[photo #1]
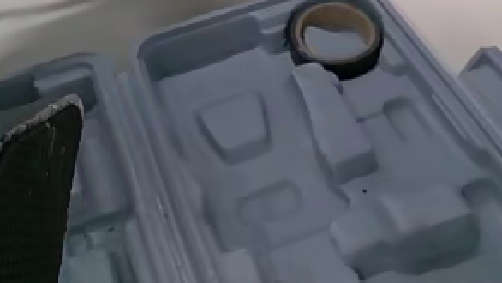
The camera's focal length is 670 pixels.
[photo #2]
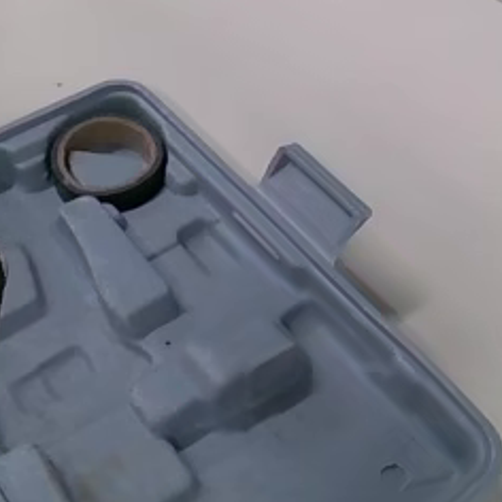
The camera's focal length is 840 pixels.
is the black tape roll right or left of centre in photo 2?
left

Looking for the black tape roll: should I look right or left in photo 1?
right

